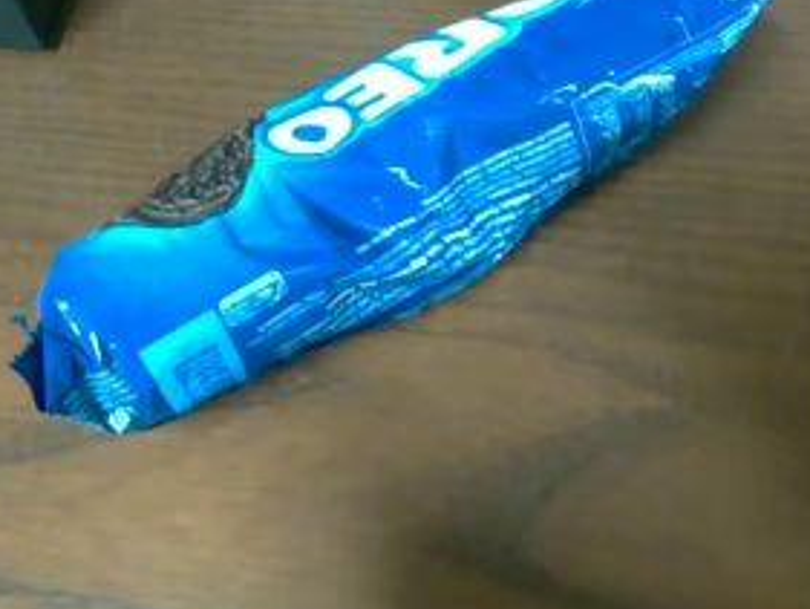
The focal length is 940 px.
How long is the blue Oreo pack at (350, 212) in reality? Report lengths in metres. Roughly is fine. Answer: Best guess, 0.17 metres.
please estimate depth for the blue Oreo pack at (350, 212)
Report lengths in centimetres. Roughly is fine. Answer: Its depth is about 19 centimetres.
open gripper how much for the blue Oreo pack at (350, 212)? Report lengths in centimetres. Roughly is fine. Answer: Best guess: 5 centimetres.
